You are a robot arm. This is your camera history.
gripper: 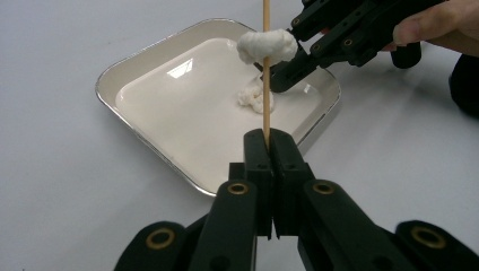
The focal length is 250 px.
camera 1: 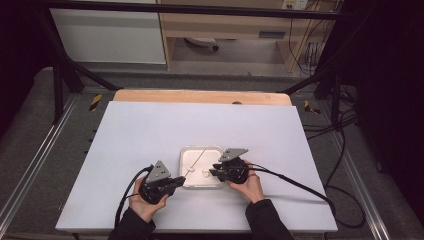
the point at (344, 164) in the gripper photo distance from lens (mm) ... 177
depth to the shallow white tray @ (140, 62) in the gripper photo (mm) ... 207
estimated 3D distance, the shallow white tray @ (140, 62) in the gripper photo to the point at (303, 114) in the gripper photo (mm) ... 143
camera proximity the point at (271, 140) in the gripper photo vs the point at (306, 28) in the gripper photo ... point at (271, 140) in the gripper photo
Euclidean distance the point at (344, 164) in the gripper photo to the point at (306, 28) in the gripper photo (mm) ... 116
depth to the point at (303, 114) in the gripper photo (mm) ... 200
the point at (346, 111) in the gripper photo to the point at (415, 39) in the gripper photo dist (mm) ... 72
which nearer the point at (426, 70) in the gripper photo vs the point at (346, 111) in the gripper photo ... point at (346, 111) in the gripper photo
